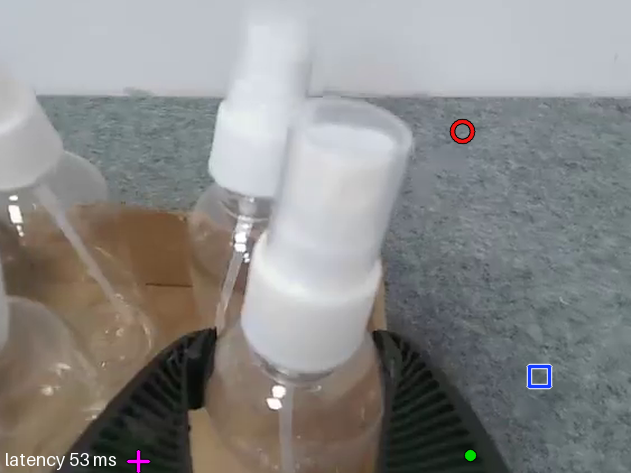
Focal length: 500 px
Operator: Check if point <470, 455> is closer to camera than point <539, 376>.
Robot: yes
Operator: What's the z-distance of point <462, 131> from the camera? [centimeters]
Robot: 35.8 cm
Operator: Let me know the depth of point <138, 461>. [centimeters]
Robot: 8.3 cm
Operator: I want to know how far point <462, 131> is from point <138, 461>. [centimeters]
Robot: 32.5 cm
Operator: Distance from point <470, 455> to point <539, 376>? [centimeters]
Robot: 17.9 cm
